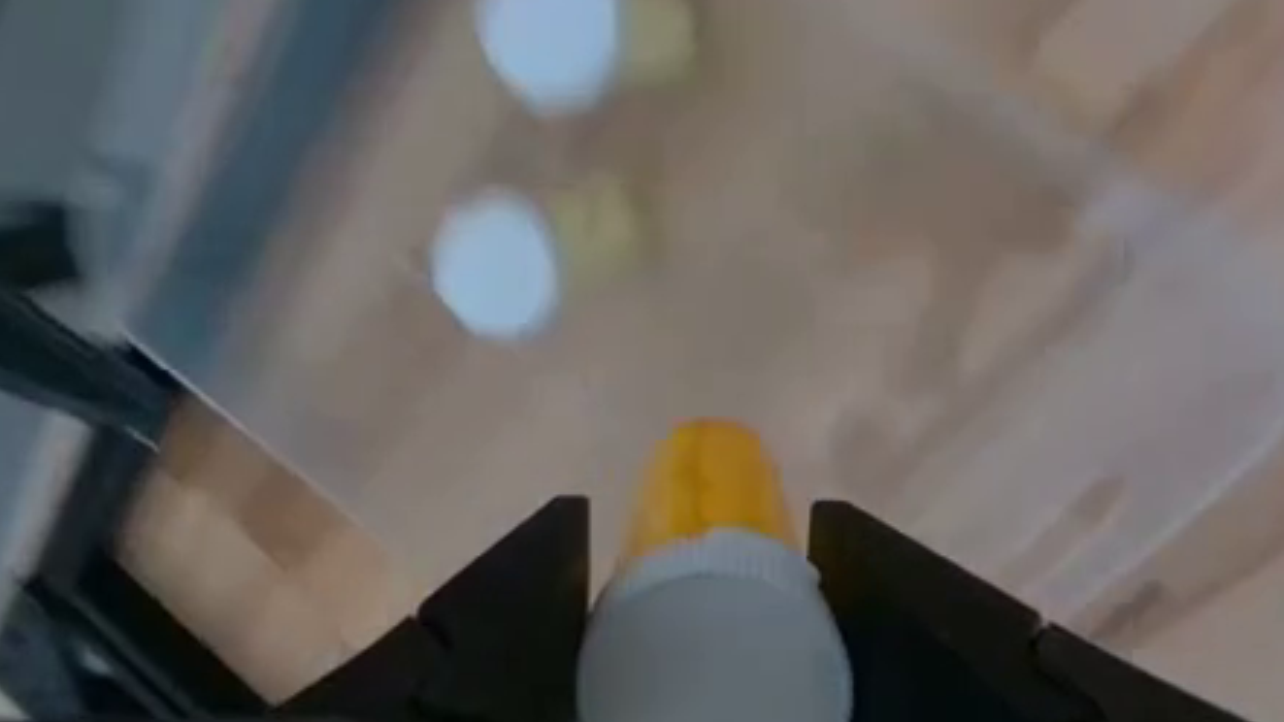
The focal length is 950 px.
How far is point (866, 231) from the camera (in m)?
0.215
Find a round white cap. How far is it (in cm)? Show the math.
Location: (493, 246)
Endpoints: (432, 264), (557, 264)
Size in pixels = 557 - 432 = 125 px
Real size ≈ 2.5 cm
Distance = focal length * real size / size in pixels = 950 * 2.5 / 125 = 19.0 cm
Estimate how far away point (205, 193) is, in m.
0.271
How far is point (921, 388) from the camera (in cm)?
22.3
